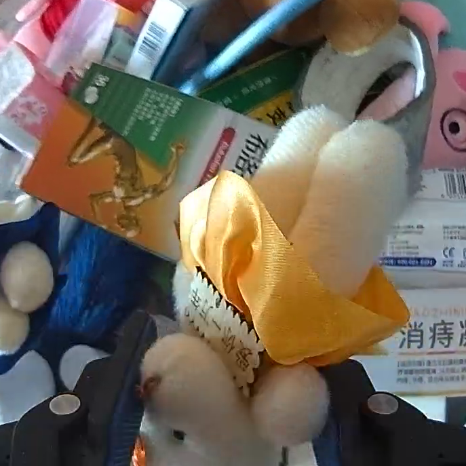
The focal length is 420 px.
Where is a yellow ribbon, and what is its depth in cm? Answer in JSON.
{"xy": [230, 236], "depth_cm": 9.3}
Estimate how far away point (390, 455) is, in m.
0.061
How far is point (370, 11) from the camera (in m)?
0.189
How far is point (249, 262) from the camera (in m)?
0.090
